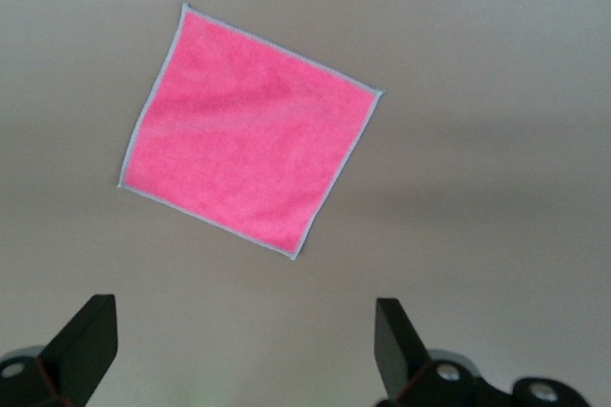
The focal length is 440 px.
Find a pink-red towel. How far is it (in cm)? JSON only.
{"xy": [249, 127], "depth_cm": 51.6}
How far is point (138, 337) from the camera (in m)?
0.598
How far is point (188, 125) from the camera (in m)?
0.516
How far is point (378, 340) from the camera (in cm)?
14.3
